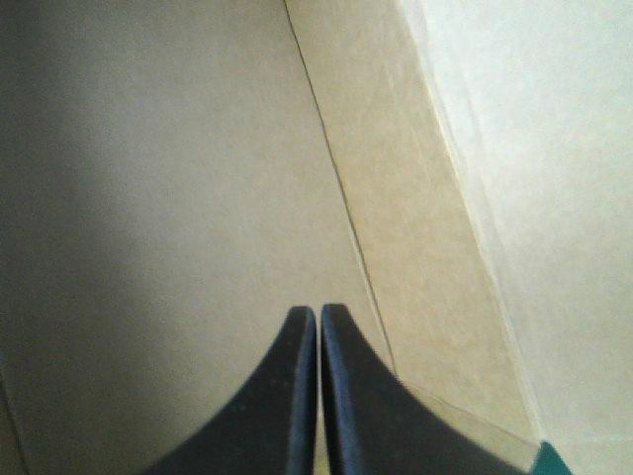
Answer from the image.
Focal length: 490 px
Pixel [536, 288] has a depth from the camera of 21 cm.
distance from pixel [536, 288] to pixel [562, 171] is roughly 5 cm
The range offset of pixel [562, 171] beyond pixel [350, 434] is 13 cm.
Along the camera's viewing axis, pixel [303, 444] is 6 cm out.
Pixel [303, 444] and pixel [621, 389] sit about 19 cm from each other.
